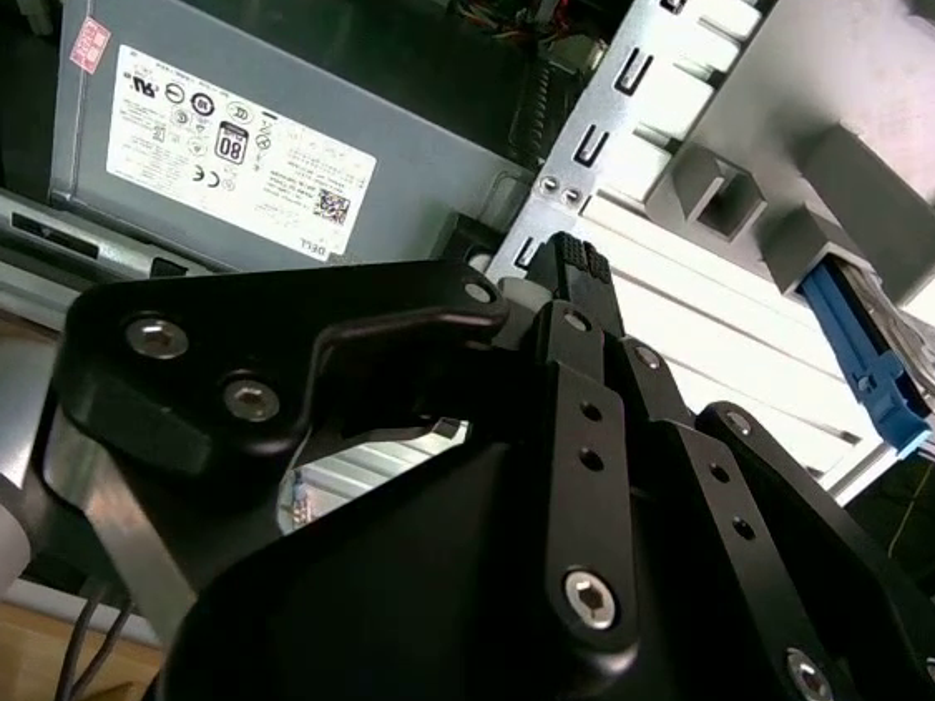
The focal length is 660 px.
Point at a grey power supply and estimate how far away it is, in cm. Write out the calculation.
Location: (251, 125)
Endpoints: (61, 86), (518, 118)
Apparent size = √((518 − 61)² + (118 − 86)²) = 458 px
Actual size ≈ 13.9 cm
Depth = focal length × actual size / apparent size = 660 × 13.9 / 458 = 20.0 cm
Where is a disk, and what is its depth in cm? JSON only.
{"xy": [872, 376], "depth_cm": 27.3}
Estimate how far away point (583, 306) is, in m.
0.137
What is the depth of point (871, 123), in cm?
33.4
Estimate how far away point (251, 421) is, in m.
0.070
